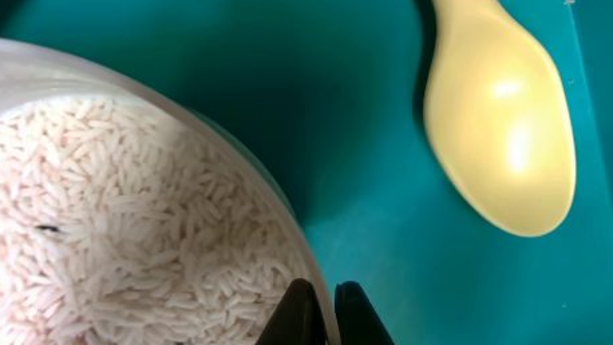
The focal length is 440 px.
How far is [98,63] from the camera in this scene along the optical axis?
10.3 centimetres

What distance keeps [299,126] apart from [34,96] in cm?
6.0

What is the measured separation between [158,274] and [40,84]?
50 millimetres

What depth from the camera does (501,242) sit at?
11.9 cm

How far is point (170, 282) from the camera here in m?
0.105

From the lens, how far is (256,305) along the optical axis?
106 mm

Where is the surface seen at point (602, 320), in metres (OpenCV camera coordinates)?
(0.089, 0.044, 0.127)

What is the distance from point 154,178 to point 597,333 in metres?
0.134

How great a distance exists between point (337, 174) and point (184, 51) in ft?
0.157

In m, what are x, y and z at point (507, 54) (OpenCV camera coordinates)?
(0.044, -0.026, 0.092)

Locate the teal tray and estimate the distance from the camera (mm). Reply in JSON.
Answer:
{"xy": [299, 40], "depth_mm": 101}

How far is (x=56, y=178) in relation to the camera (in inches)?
3.94

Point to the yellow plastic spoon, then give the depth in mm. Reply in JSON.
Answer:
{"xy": [497, 119], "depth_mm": 97}

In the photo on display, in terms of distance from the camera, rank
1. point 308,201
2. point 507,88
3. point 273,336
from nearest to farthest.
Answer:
point 273,336 → point 507,88 → point 308,201

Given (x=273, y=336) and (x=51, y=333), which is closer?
(x=273, y=336)

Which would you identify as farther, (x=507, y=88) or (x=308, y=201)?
(x=308, y=201)

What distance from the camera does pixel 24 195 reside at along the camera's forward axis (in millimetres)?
101

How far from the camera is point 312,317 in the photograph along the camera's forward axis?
0.271 feet

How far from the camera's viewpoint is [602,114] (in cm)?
10.5
